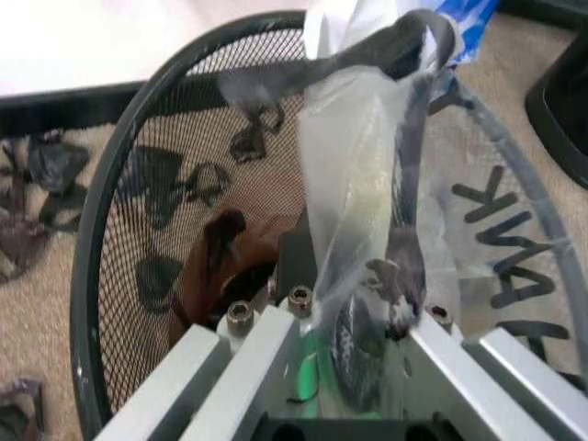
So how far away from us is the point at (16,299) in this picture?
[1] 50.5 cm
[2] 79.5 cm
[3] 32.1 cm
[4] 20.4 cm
3
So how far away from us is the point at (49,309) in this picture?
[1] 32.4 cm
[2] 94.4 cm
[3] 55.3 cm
1
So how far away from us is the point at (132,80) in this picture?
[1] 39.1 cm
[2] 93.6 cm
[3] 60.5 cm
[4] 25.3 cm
1
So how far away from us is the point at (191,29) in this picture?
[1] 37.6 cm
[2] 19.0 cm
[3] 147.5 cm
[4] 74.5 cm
1
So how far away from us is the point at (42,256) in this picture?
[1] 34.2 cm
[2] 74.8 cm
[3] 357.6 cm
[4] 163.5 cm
1
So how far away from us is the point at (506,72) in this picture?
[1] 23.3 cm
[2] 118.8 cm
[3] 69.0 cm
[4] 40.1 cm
3
